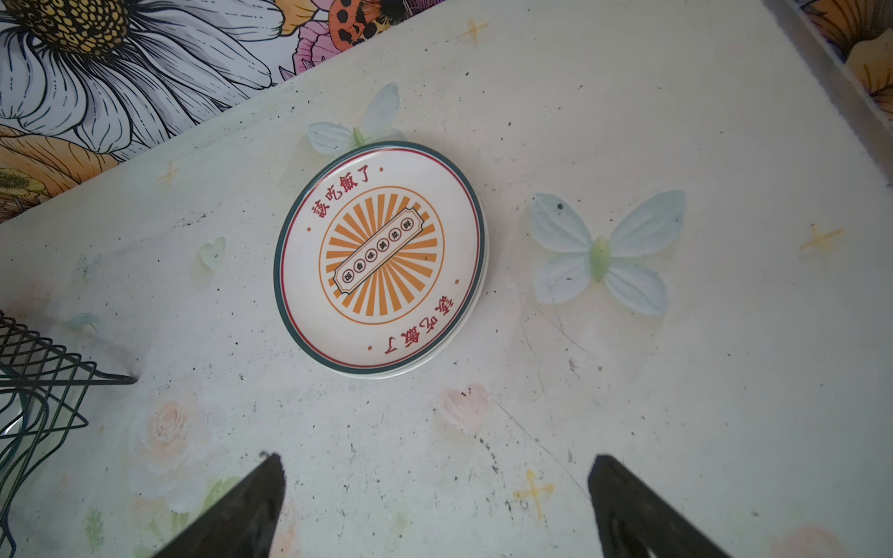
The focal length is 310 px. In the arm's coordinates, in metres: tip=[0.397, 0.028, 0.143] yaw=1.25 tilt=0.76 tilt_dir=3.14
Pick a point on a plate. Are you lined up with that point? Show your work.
Plate: pixel (379, 266)
Going straight down, the gripper lands at: (488, 420)
Offset right in the image ≈ -0.084 m
Offset up in the image ≈ 0.110 m
Image right, in the arm's axes = (cos(yaw), sin(yaw)) = (cos(1.25), sin(1.25)) = (0.315, 0.949)
Image up, in the arm's axes = (-sin(yaw), cos(yaw)) = (-0.949, 0.315)
Move = offset right × image right + offset up × image up = -0.084 × (0.315, 0.949) + 0.110 × (-0.949, 0.315) = (-0.131, -0.045) m
Goal = tip + move = (0.397, 0.028) + (-0.131, -0.045) = (0.266, -0.017) m
Distance to move = √((-0.131)² + (-0.045)²) = 0.139 m
Lined up (within 0.02 m)? 0.139 ≥ 0.02, so no
